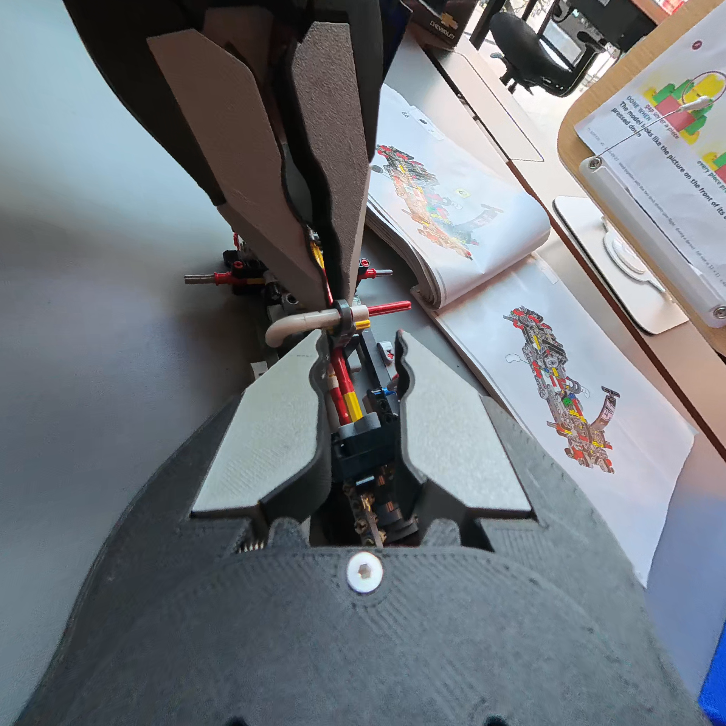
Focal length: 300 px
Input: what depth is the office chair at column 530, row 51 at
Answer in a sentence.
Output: The camera is 169.9 cm from the office chair at column 530, row 51.
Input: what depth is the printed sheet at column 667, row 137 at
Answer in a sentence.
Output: The camera is 30.0 cm from the printed sheet at column 667, row 137.
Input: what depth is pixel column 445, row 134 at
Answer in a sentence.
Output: The camera is 38.4 cm from pixel column 445, row 134.
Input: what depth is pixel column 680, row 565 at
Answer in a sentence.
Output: The camera is 23.9 cm from pixel column 680, row 565.
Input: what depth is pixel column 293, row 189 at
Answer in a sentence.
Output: The camera is 15.0 cm from pixel column 293, row 189.
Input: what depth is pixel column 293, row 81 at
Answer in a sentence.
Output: The camera is 10.1 cm from pixel column 293, row 81.
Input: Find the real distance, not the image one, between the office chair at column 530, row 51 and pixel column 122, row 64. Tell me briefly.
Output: About 252.5 cm apart.
